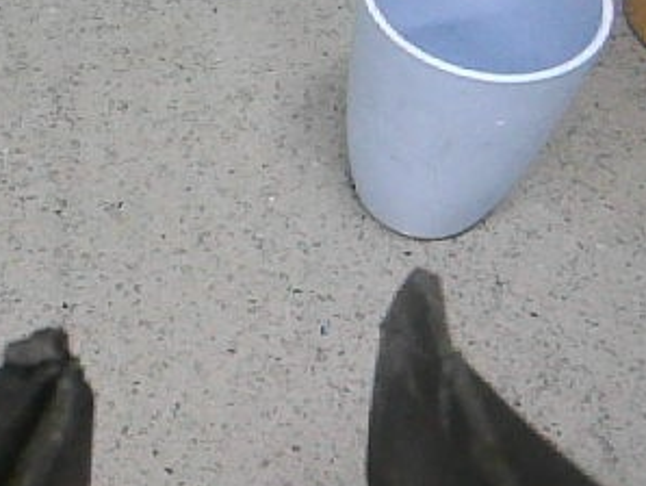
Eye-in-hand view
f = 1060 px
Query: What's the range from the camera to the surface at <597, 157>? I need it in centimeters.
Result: Roughly 43.6 cm from the viewpoint.
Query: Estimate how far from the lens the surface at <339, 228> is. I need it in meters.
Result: Roughly 0.402 m from the viewpoint.
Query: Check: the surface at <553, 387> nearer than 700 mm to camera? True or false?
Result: True.
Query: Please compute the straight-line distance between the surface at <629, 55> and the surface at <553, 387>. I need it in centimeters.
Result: Just about 17.2 cm.
